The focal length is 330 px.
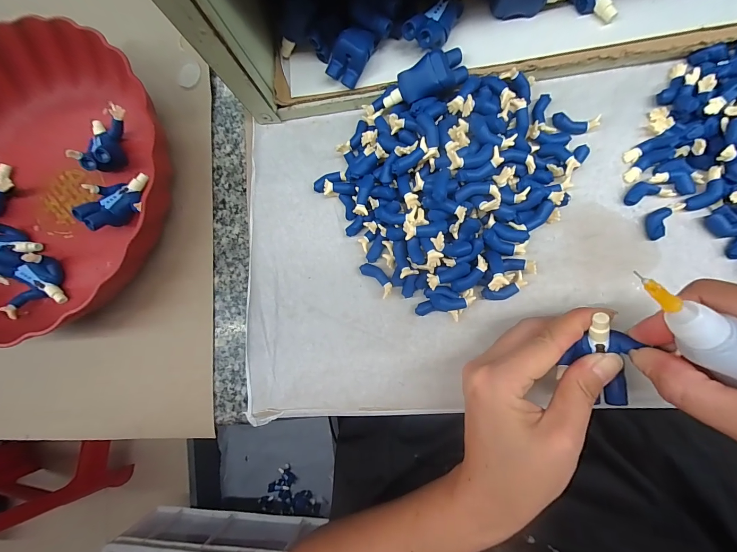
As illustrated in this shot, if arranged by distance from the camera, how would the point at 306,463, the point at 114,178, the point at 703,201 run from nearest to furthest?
the point at 703,201
the point at 114,178
the point at 306,463

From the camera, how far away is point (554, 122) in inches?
9.07

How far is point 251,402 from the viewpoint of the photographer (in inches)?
9.52

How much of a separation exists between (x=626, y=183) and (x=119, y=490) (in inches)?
60.01

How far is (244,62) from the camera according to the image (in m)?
0.206

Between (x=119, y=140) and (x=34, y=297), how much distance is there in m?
0.149

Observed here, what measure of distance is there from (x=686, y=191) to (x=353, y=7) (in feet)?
0.811

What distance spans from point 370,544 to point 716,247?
0.983 feet

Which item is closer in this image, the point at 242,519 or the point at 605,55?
the point at 605,55

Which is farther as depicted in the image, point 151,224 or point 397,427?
point 397,427

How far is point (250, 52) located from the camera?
21.3 centimetres

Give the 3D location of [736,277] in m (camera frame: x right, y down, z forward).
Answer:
(0.232, 0.001, 0.207)

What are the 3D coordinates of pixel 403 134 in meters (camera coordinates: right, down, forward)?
(0.023, -0.098, 0.225)

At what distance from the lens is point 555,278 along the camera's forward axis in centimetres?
22.3

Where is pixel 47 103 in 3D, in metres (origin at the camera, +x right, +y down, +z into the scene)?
(-0.279, -0.150, 0.284)

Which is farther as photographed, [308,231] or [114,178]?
[114,178]

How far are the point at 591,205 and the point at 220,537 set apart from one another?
39.52 inches

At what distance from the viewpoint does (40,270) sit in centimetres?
26.4

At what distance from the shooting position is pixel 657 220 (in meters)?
0.213

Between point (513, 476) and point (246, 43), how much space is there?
0.292 metres

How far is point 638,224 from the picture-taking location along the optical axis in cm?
21.8

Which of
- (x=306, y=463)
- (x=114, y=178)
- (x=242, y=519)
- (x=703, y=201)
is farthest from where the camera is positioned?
(x=306, y=463)

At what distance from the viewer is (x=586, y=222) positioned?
22.2 centimetres
